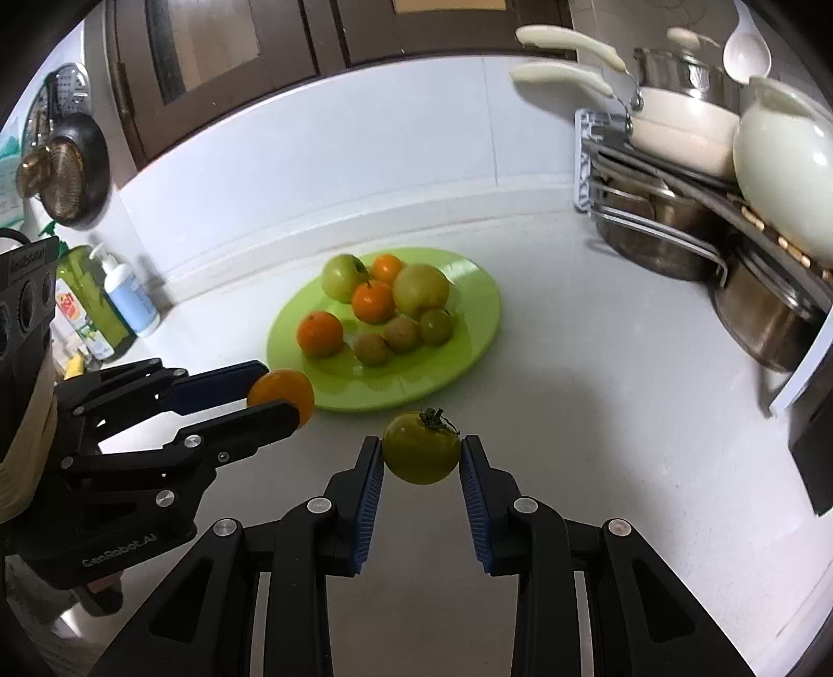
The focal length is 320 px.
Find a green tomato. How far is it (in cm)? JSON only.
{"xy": [420, 447], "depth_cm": 10.8}
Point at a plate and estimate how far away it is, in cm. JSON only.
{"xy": [484, 308], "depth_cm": 26.8}
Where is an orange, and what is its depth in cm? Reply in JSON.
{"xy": [284, 388], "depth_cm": 13.6}
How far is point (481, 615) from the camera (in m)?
0.129
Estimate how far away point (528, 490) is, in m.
0.176
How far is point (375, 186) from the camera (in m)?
0.397
